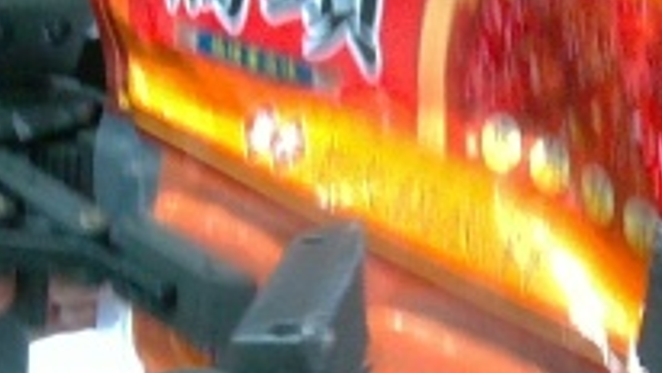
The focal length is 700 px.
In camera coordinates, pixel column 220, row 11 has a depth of 17.4 centimeters.
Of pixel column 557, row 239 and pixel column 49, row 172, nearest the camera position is pixel column 557, row 239.
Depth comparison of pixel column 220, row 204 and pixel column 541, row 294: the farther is pixel column 220, row 204.
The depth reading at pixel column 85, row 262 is 18.4 centimeters.
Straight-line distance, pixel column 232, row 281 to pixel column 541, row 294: 7.4 centimeters.
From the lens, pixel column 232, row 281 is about 17.3 centimeters away.
